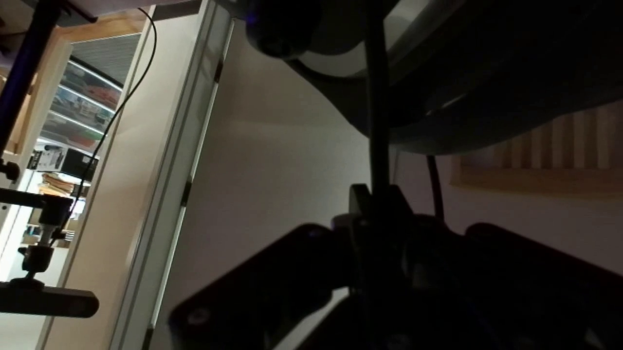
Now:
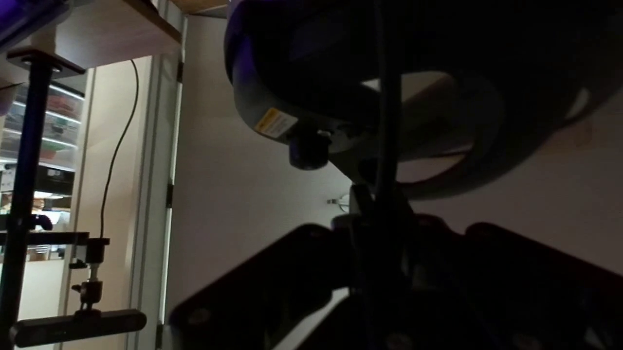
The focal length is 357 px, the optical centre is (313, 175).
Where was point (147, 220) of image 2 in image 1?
[157, 214]
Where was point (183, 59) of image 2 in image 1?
[224, 61]
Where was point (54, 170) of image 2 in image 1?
[87, 157]
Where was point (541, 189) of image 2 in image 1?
[604, 240]
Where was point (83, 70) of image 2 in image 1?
[93, 18]
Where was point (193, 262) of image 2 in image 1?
[197, 267]
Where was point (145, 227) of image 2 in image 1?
[154, 221]
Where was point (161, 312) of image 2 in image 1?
[154, 315]
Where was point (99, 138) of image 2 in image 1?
[128, 126]
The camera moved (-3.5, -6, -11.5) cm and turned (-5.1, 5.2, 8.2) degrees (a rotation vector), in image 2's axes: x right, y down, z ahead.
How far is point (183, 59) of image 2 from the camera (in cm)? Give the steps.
Match in image 1: (224, 61)
Lens distortion: small
With the camera's turn undone = (224, 61) rotated by (5.1, -5.2, -8.2) degrees = (166, 38)
Shift in y = 38 - 59 = -21 px
Pixels from centre = 38 - 175 = -137 px
Depth = (focal length × move down - pixels from centre × move ahead) / shift = (357 × (-6) - (-137) × (-11.5)) / (-21) = (-2142 - 1575.5) / (-21) = -3717.5 / (-21) = 177.0 cm
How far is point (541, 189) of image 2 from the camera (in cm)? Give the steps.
Match in image 1: (604, 240)
Lens distortion: small
With the camera's turn undone = (604, 240) rotated by (5.1, -5.2, -8.2) degrees = (556, 168)
Shift in y = 168 - 189 = -21 px
Pixels from centre = 168 - 175 = -7 px
Depth = (focal length × move down - pixels from centre × move ahead) / shift = (357 × (-6) - (-7) × (-11.5)) / (-21) = (-2142 - 80.5) / (-21) = -2222.5 / (-21) = 105.8 cm
